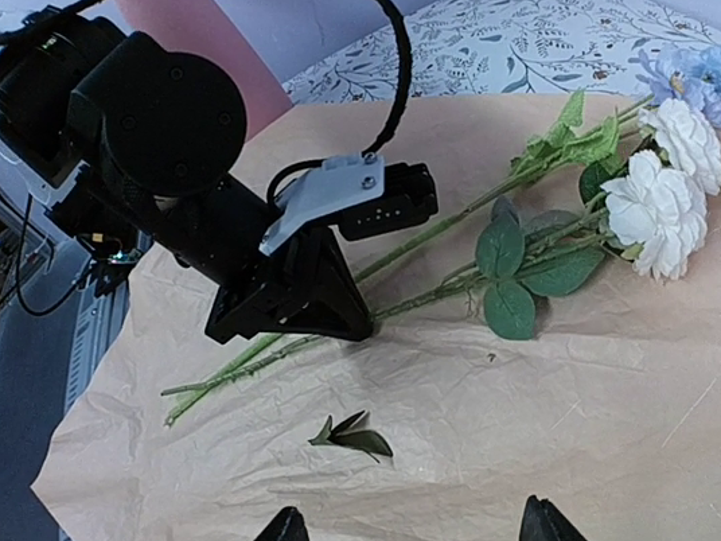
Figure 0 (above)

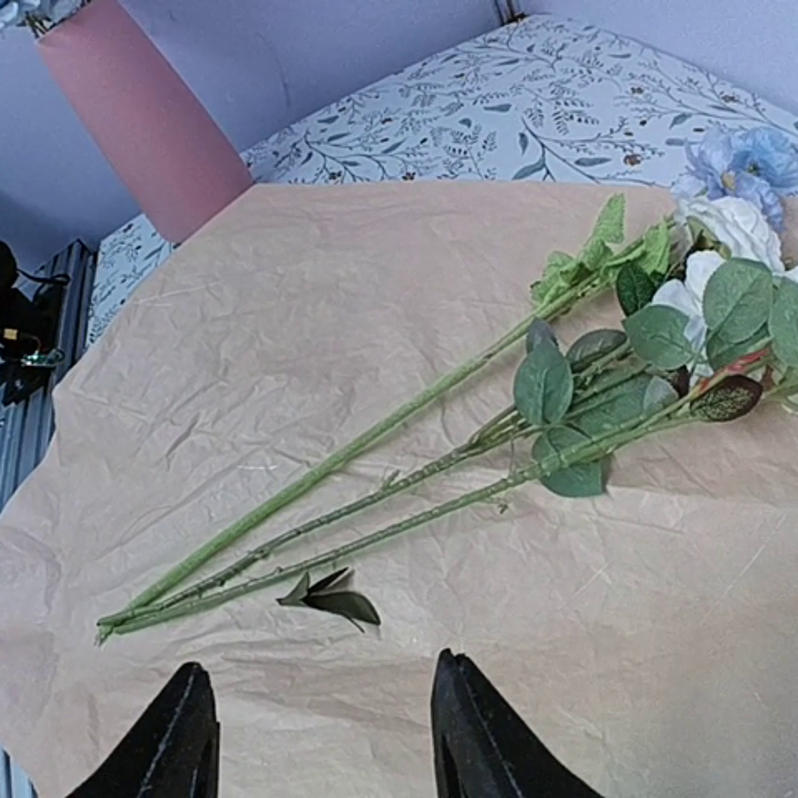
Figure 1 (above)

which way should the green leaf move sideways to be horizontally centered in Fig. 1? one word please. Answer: left
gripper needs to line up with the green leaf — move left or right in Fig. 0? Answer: right
